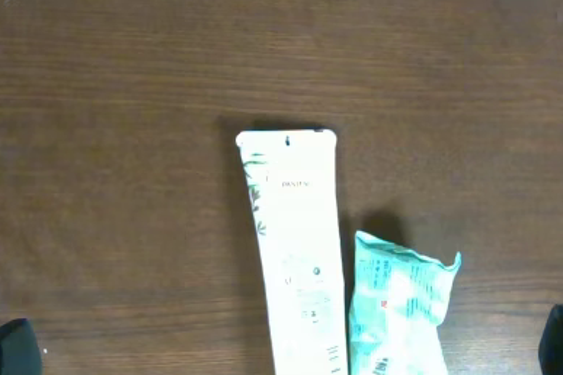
Would telling the robot to swing its gripper rightward in the camera frame send it away from it or toward it, with respect to the package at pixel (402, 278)? Return JSON.

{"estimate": "toward it"}

Which side of the frame, right or left, would you cut away to lose the package while keeping the tube? Return JSON.

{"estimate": "right"}

If you swept your eyes down from the top edge of the picture, which of the package or the tube would you come to first? Return JSON.

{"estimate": "the tube"}

